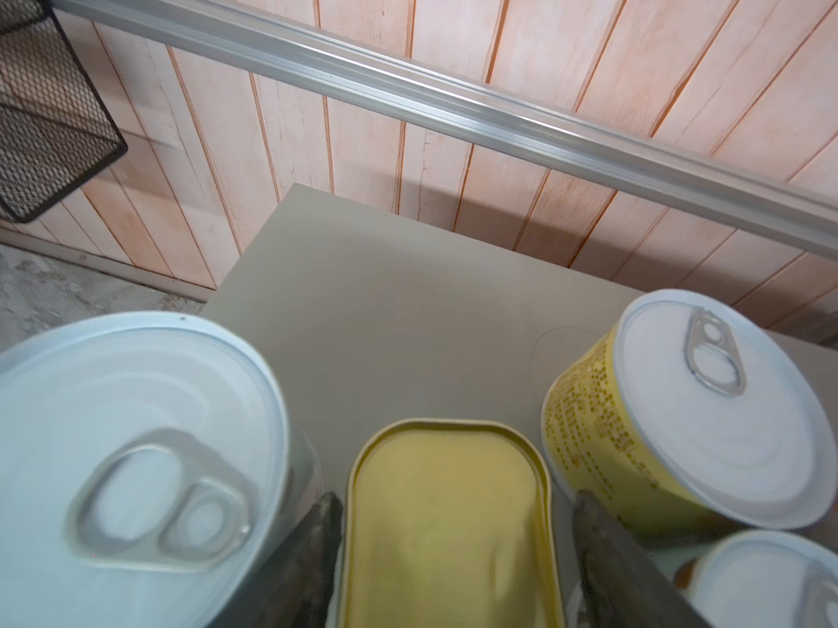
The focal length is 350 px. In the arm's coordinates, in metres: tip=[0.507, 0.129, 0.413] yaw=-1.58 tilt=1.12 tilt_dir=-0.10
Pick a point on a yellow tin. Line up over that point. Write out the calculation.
Yellow tin: at (450, 559)
Spot straight below the gripper: (451, 509)
Gap right in the picture: about -0.001 m
Gap up in the picture: about -0.010 m
Picture right, in the arm's axes = (cos(yaw), sin(yaw)) = (cos(-1.58), sin(-1.58)) = (-0.009, -1.000)
Picture up, in the arm's axes = (-sin(yaw), cos(yaw)) = (1.000, -0.009)
Move = gap right * picture right + gap up * picture up = -0.001 * (-0.009, -1.000) + (-0.010) * (1.000, -0.009) = (-0.010, 0.001) m
New position = tip + move = (0.507, 0.129) + (-0.010, 0.001) = (0.497, 0.130) m
Distance to move = sqrt((-0.010)^2 + 0.001^2) = 0.010 m
Already lined up (within 0.02 m)? 0.010 < 0.02, so yes
